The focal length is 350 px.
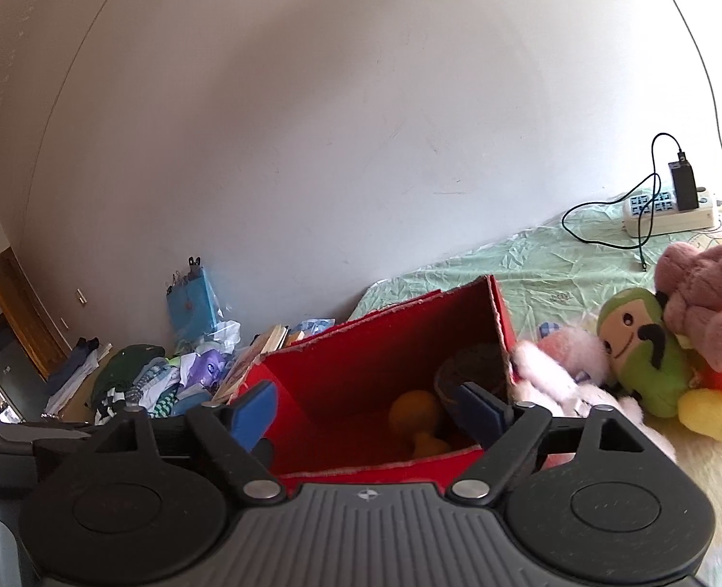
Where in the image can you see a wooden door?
(15, 313)

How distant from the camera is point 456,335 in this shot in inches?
13.63

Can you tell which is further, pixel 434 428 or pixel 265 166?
pixel 265 166

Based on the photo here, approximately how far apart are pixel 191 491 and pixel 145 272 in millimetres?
1247

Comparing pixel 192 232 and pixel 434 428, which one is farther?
pixel 192 232

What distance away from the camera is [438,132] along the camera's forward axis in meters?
0.60

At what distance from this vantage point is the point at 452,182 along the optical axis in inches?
25.23

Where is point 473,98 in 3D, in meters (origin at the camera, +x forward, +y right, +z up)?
(0.545, 0.198, 0.349)

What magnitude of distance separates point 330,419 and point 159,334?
1.07 m

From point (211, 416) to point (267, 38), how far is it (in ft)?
2.51

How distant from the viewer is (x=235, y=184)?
791 millimetres

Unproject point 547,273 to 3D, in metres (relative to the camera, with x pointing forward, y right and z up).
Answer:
(0.480, 0.278, 0.030)

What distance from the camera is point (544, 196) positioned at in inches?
23.35

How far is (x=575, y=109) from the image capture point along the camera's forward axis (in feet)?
1.60

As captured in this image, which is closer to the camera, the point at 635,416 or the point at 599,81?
the point at 635,416

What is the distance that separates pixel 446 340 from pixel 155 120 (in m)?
0.92

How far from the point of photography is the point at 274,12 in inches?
21.40

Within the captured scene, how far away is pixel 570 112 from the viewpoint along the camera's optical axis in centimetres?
49.5
